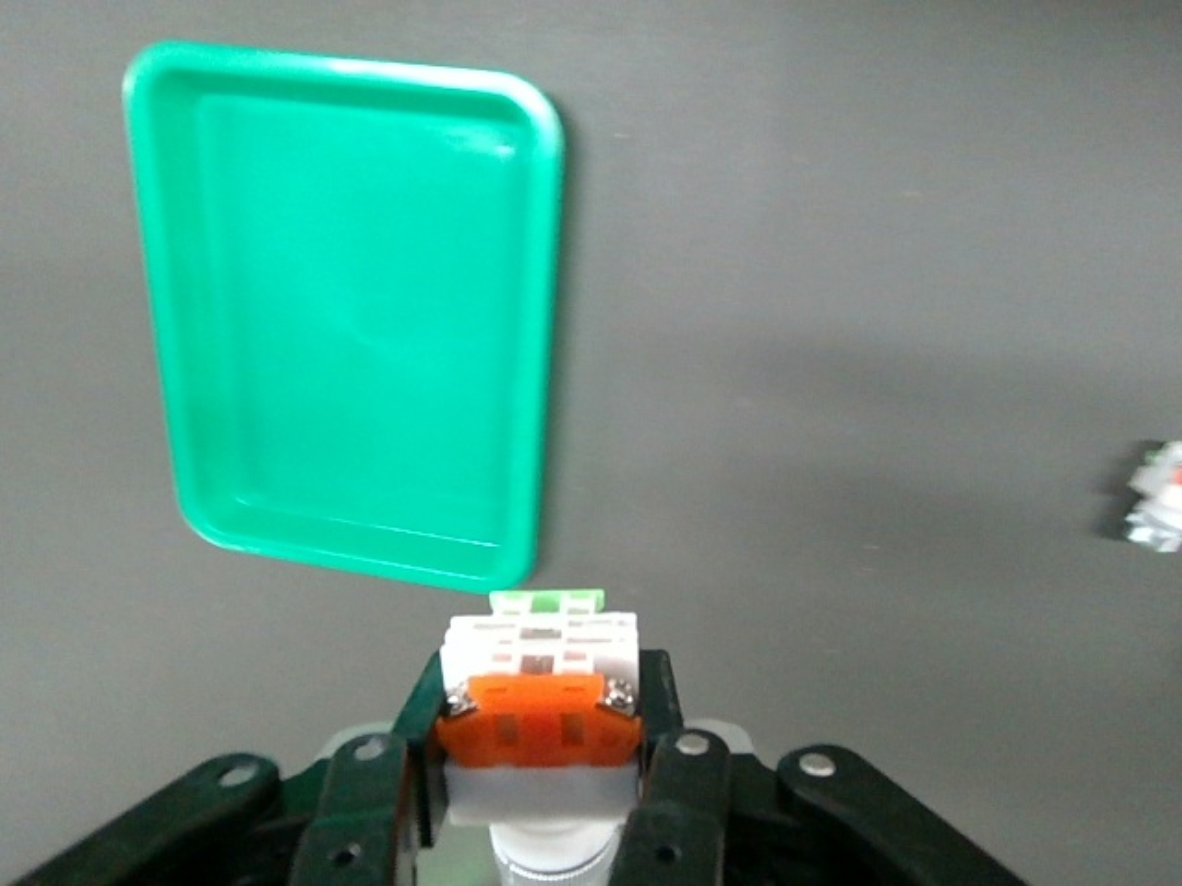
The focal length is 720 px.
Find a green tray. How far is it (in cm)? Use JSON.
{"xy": [351, 216], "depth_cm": 45.2}
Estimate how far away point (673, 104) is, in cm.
40.2
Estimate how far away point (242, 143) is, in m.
0.45
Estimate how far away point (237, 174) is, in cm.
45.5
